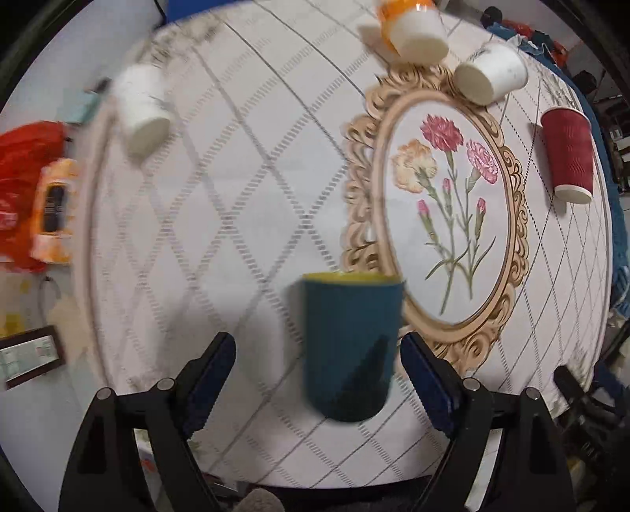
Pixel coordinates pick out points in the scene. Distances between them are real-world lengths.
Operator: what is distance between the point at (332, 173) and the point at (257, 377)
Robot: I get 19.4 cm.
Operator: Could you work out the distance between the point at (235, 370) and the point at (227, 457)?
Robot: Close to 13.5 cm.
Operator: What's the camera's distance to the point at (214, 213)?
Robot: The camera is 19.7 cm from the point at (214, 213).
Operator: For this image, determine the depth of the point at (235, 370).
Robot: That's 20.3 cm.
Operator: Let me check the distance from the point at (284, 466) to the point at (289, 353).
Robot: 15.6 cm or so.
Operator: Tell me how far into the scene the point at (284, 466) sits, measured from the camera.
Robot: About 20.8 cm from the camera.
